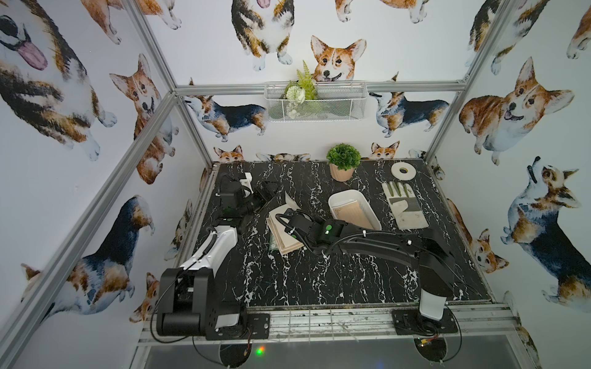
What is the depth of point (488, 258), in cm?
87.8
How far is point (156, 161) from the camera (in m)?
0.829
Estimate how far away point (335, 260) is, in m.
0.895
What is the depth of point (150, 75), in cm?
82.0
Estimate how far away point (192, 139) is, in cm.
109.8
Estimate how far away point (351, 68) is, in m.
0.911
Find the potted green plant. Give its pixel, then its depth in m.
(343, 159), 1.013 m
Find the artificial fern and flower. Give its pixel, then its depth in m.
(304, 89), 0.829 m
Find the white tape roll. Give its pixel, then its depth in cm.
(412, 172), 118.6 cm
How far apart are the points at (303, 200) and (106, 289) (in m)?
0.718
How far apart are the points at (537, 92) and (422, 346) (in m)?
0.877
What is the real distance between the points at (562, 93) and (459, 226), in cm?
61.1
